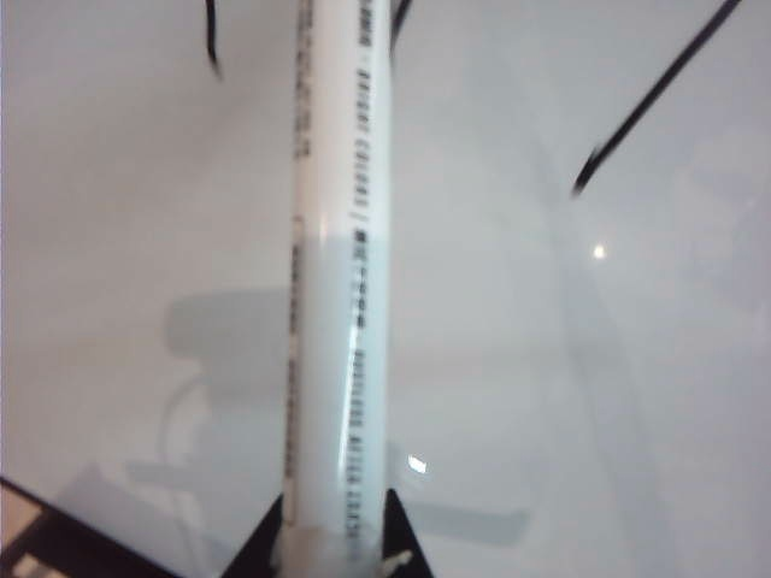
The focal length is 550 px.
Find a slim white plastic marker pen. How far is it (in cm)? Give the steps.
Pixel: (339, 331)
Edges: (293, 287), (387, 290)
Span in pixels = sqrt((387 - 293)^2 + (290 - 287)^2) = 94 px
Actual span: about 1.4 cm
Depth = focal length * actual span / span in pixels = 550 * 1.4 / 94 = 8.2 cm
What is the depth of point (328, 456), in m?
0.077
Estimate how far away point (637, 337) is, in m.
0.341
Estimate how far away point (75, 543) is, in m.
0.422
